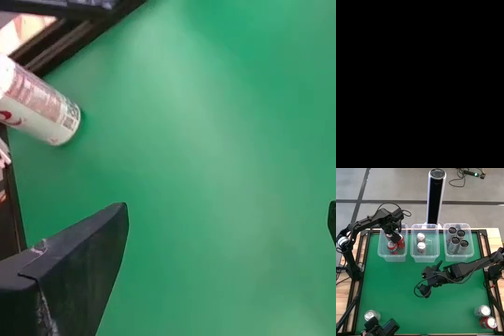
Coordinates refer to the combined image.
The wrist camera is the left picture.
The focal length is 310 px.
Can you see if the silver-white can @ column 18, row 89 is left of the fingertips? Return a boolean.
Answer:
True
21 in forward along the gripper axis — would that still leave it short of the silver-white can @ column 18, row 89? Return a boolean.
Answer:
False
